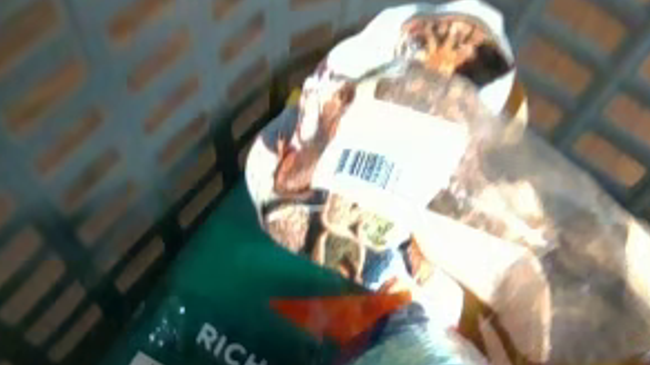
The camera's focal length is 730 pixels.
Query: what depth is the point at [214, 56] at
(Unit: millimeters) Number only.
Result: 229
Query: Check whether the distance from the camera to the point at [479, 74] is below 500mm.
Result: Yep
Query: Say the depth of the point at [459, 228]. (Unit: millimeters) Number only.
Result: 224
Query: Find the real distance, not the image one, between the point at [459, 228] and the point at [303, 185]. (Unit: millimeters) Number only.
Result: 50
Query: Straight-line distance, the point at [74, 154] to the point at [190, 250] in millimeters? Number only.
Result: 49
Query: Length of the straight line joining the point at [479, 74] and the point at [56, 237] in millimeters? Number only.
Result: 145
Query: How far is the point at [56, 237] from where the picture was taken in millimeters? Number only.
Result: 216
